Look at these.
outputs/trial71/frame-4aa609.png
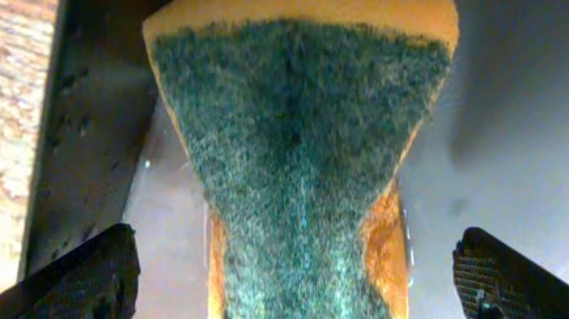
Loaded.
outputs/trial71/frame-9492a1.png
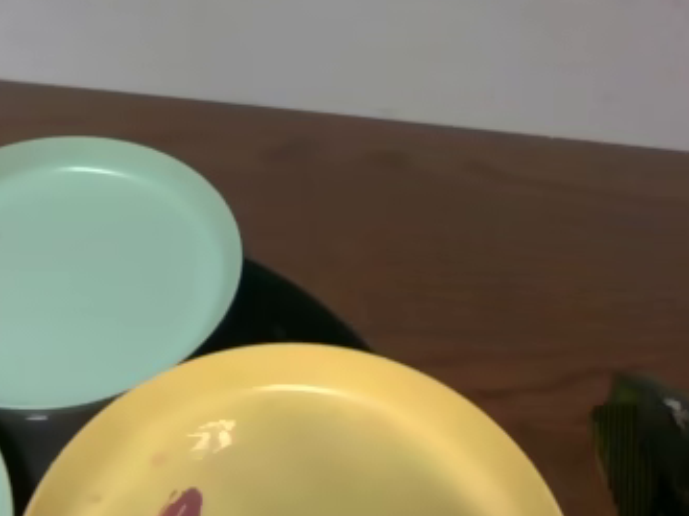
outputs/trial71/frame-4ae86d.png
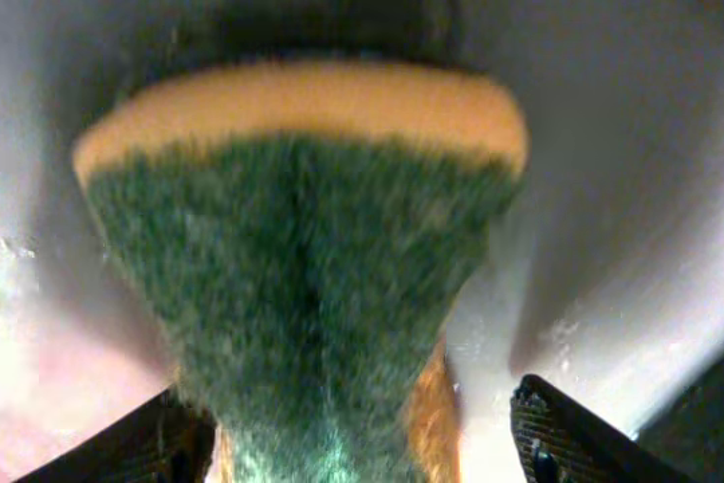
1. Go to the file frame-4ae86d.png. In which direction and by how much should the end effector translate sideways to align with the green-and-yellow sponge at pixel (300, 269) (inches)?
left 0.3
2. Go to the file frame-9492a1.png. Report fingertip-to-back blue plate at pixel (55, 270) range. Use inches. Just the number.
11.1
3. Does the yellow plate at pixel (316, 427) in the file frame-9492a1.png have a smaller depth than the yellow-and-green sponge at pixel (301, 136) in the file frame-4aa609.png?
no
